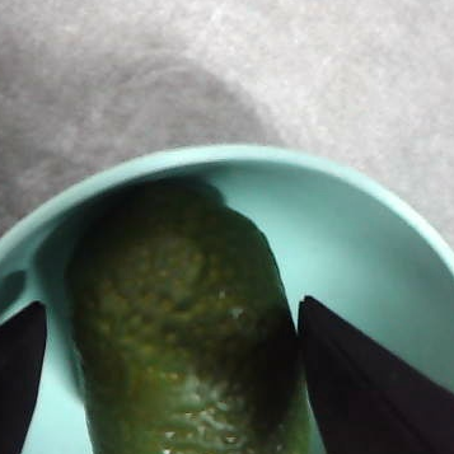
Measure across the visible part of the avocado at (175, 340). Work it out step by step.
Actual span ≈ 4.2 cm
Edge pixels: (79, 357), (290, 320)
Span in the image = sqrt((290 - 79)^2 + (357 - 320)^2) = 214 px
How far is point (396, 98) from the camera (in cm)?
17.4
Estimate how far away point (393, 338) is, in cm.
14.3
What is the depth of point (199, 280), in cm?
10.6
